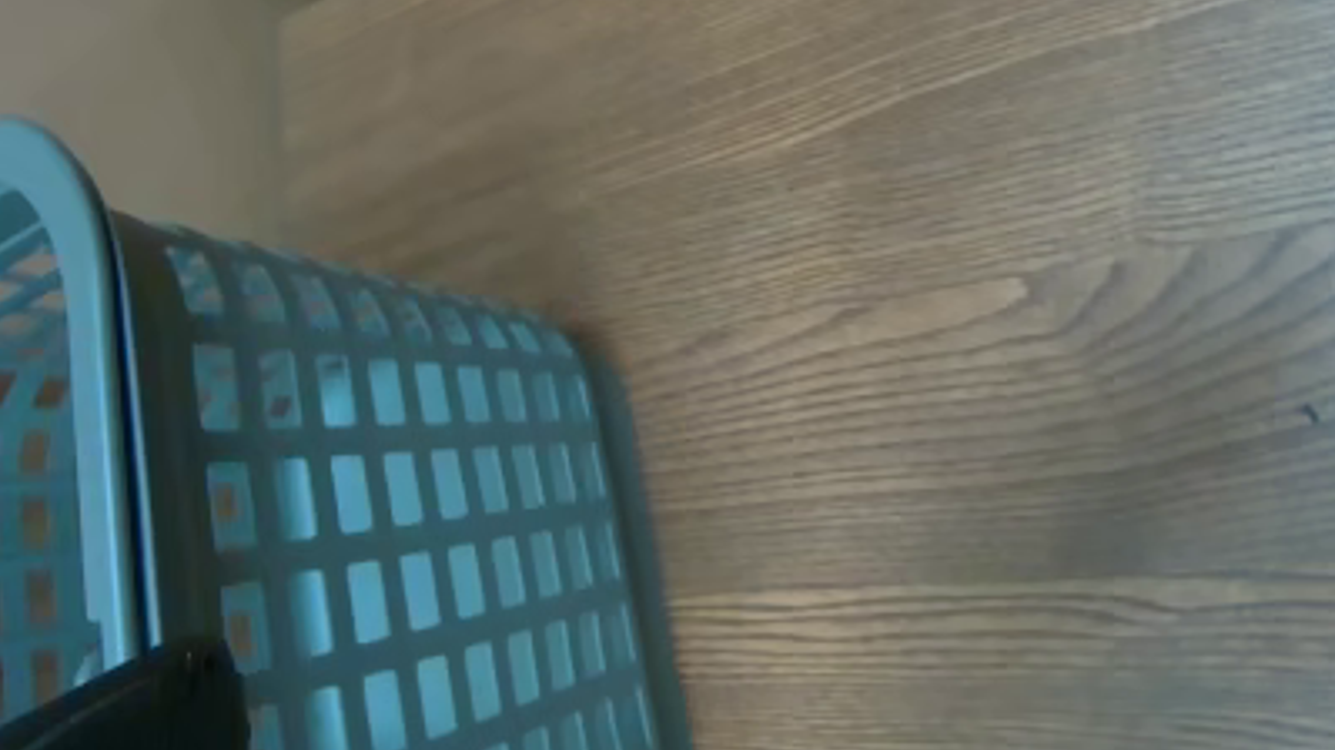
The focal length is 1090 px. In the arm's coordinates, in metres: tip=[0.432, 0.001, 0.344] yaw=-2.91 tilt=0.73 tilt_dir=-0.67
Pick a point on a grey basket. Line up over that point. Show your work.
Grey basket: at (112, 430)
Where the gripper would land: (1251, 484)
Gap right in the picture: about -0.249 m
Gap up in the picture: about 0.018 m
Picture right, in the arm's axes = (cos(yaw), sin(yaw)) = (cos(-2.91), sin(-2.91)) = (-0.973, -0.230)
Picture up, in the arm's axes = (-sin(yaw), cos(yaw)) = (0.230, -0.973)
Move = gap right * picture right + gap up * picture up = -0.249 * (-0.973, -0.230) + 0.018 * (0.230, -0.973) = (0.246, 0.040) m
Target = tip + move = (0.432, 0.001) + (0.246, 0.040) = (0.678, 0.041) m
Distance to move = sqrt(0.246^2 + 0.040^2) = 0.249 m
Lined up before the move (within 0.02 m)? 0.249 >= 0.02, so no
